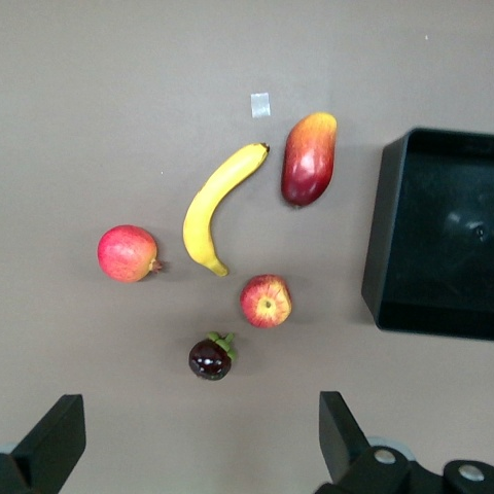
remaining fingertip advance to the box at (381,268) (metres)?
about 0.311m
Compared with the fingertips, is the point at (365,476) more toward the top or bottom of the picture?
bottom
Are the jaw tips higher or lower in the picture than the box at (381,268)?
lower
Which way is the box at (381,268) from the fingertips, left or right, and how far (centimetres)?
19.0cm right
